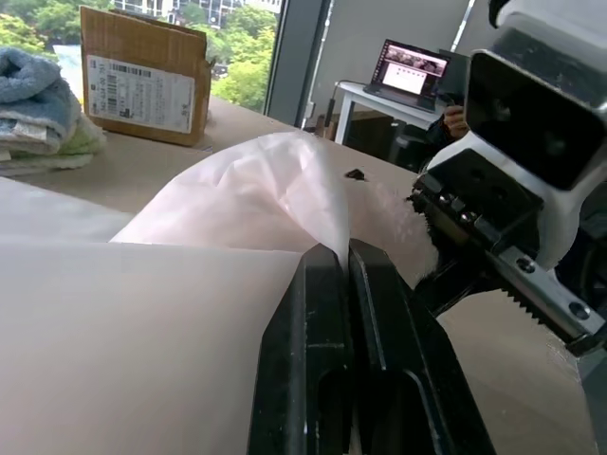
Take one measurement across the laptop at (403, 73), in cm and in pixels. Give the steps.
Physical size: about 17.4 cm
Edges: (376, 65), (438, 84)
Size in the image = sqrt((438 - 376)^2 + (84 - 65)^2) = 65 px
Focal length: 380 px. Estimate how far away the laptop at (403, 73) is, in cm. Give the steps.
Distance from the camera = focal length * physical size / size in the image = 380 * 17.4 / 65 = 101.7 cm
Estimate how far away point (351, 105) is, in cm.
100.8
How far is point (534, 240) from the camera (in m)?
0.14
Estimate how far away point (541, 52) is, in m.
0.10
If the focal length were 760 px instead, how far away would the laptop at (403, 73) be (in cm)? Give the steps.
Distance from the camera = focal length * physical size / size in the image = 760 * 17.4 / 65 = 203.4 cm
